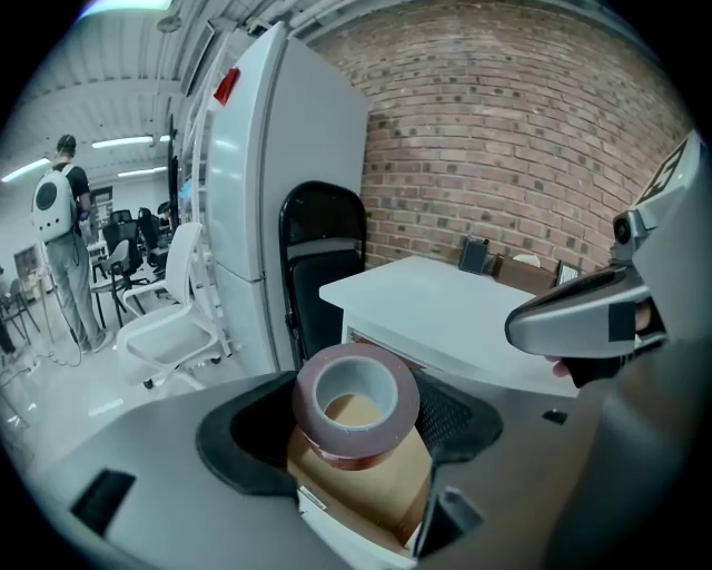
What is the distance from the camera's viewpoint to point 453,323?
23.8cm

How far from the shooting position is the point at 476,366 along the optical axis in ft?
0.520

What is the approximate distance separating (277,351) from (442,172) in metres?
0.971

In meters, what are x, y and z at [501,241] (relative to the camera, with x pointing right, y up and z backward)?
(0.581, 0.180, -0.513)

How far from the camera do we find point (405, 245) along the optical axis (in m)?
0.754

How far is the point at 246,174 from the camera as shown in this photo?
326 millimetres

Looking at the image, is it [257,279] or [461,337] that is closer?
[461,337]

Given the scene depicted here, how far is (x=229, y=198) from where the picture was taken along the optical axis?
1.316ft

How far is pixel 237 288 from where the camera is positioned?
1.713 feet

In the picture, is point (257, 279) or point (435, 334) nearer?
point (435, 334)

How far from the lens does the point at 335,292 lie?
307 millimetres

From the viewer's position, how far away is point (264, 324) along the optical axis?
0.510 m

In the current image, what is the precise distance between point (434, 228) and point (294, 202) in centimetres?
56.6

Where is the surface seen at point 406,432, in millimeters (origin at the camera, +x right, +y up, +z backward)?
(25, -67, -60)

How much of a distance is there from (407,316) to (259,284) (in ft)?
1.405

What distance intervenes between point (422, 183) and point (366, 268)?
1.669ft

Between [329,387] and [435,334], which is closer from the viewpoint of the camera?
[329,387]

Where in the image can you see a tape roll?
(356, 404)
